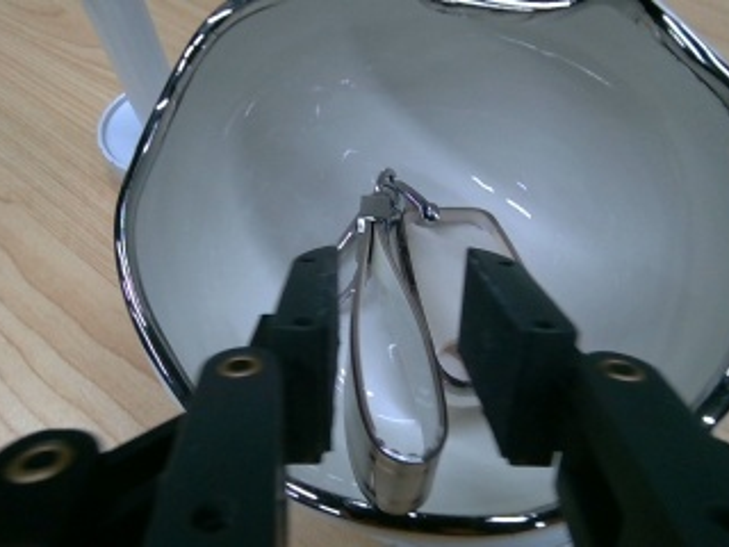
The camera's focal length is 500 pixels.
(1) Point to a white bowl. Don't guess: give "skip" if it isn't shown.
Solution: <677, 172>
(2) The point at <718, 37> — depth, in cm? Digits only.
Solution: 26.2
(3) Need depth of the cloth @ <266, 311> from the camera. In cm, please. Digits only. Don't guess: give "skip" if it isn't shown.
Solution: skip
